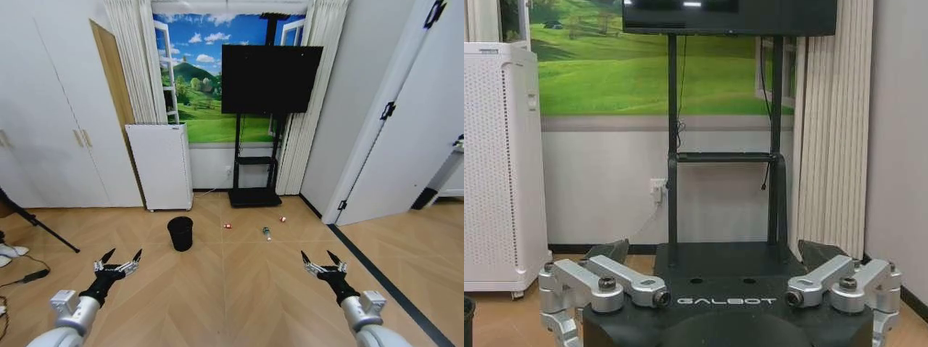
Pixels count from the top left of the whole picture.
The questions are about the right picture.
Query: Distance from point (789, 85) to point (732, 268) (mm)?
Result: Best guess: 972mm.
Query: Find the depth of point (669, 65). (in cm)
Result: 172.4cm, roughly.
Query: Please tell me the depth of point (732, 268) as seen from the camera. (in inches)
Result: 66.1in, roughly.
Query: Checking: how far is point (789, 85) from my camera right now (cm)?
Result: Its depth is about 186.0cm.
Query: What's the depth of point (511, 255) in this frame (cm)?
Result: 148.1cm.
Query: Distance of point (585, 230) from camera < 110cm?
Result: No
